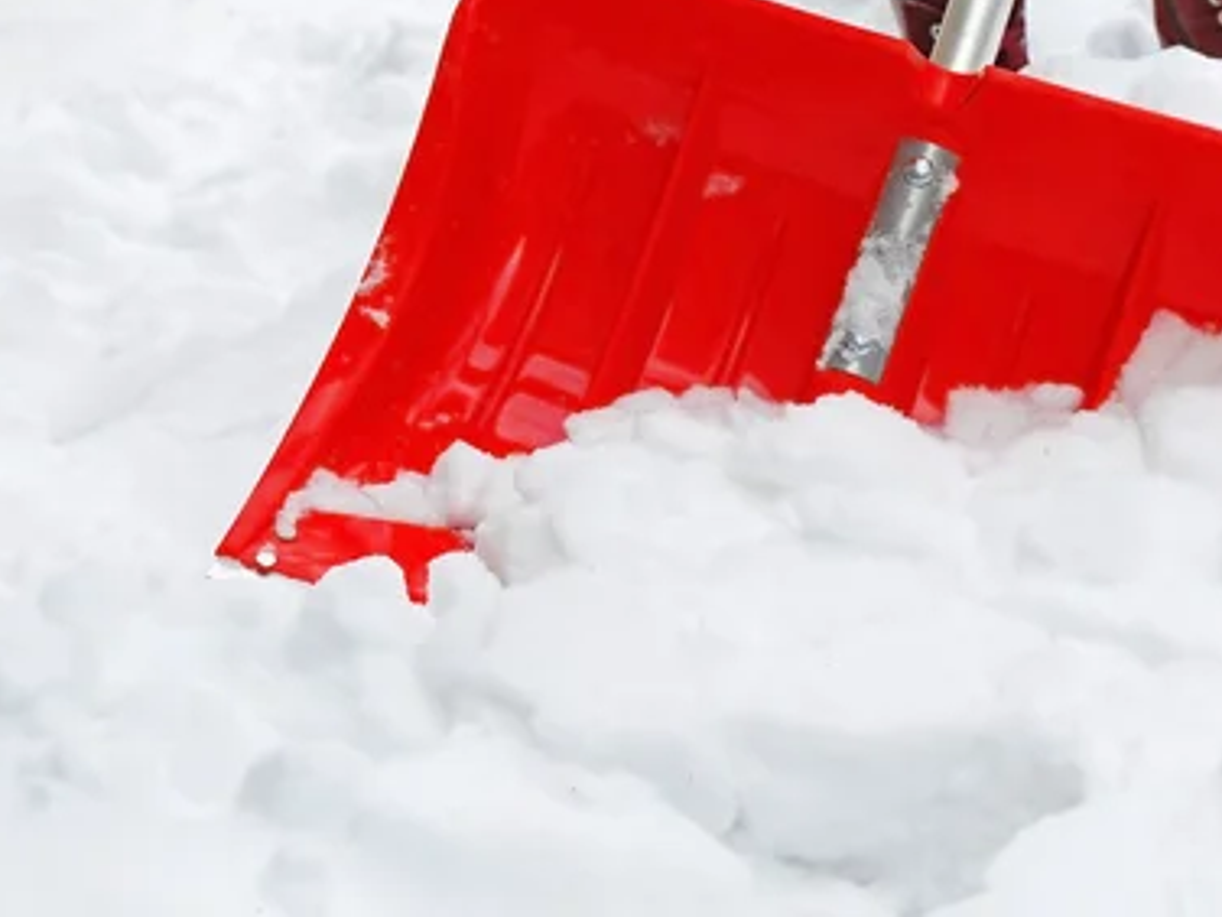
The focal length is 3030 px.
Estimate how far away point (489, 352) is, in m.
1.43
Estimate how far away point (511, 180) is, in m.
1.46
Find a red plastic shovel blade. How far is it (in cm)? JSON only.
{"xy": [758, 219], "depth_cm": 145.2}
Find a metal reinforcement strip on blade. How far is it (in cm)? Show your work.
Pixel: (892, 258)
Endpoints: (846, 372), (934, 144)
Apparent size = sqrt((934 - 846)^2 + (372 - 144)^2) = 244 px
Actual size ≈ 11.4 cm
Distance from the camera = focal length * actual size / apparent size = 3030 * 11.4 / 244 = 141.6 cm
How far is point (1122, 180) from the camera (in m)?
1.40
